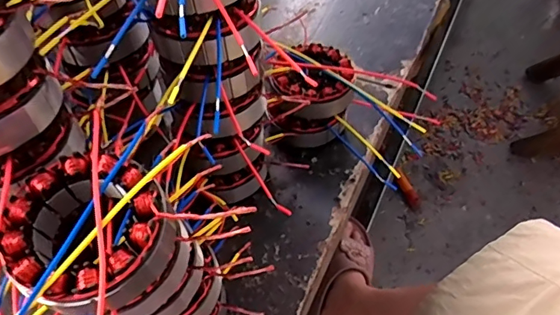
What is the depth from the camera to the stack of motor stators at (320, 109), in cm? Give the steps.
Edge pixels: (265, 70), (425, 131)
Physical span across the line of sight ≈ 17.7 cm
Apparent span = √((425 − 265)² + (131 − 70)²) = 171 px
Focal length ≈ 470 px
Distance from the camera = focal length × physical span / apparent span = 470 × 17.7 / 171 = 48.6 cm
